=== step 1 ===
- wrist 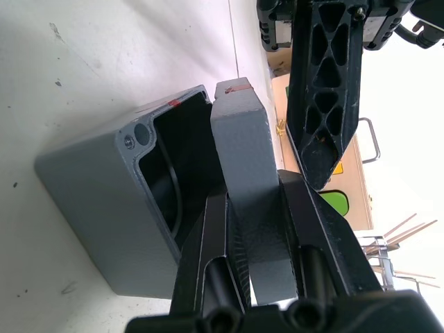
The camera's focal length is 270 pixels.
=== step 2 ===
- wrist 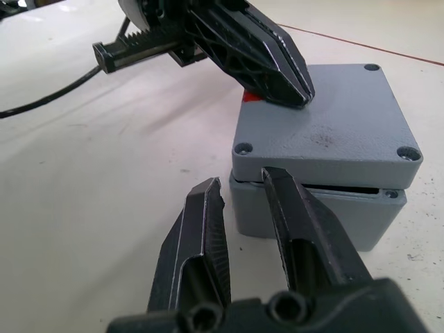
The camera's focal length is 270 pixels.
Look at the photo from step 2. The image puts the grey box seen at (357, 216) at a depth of 110 mm.
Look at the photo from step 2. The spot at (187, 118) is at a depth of 221 mm.
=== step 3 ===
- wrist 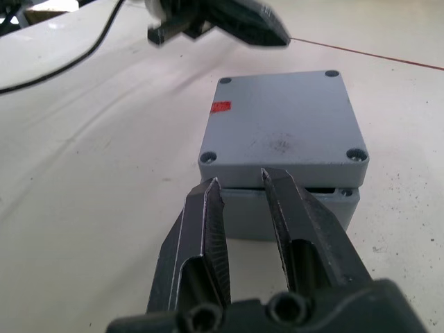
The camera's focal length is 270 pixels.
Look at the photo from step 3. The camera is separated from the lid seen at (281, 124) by 121 mm.
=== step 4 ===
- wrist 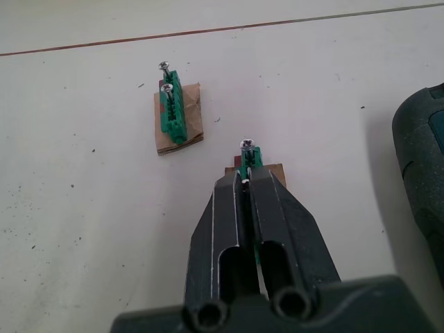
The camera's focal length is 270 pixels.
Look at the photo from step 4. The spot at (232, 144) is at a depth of 132 mm.
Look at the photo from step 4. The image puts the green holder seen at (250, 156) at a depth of 115 mm.
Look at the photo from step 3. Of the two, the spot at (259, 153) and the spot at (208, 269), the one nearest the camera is the spot at (208, 269).
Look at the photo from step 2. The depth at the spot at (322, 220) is 72 mm.
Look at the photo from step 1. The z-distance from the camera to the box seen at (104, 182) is 83 mm.
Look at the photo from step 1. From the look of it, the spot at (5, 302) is 76 mm from the camera.
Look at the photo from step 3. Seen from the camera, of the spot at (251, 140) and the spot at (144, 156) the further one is the spot at (144, 156).
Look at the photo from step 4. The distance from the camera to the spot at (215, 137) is 134 mm.
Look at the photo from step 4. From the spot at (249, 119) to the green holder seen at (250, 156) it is 32 mm.
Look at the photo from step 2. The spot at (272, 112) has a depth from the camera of 124 mm.
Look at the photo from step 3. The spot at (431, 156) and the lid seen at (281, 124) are 128 mm apart.
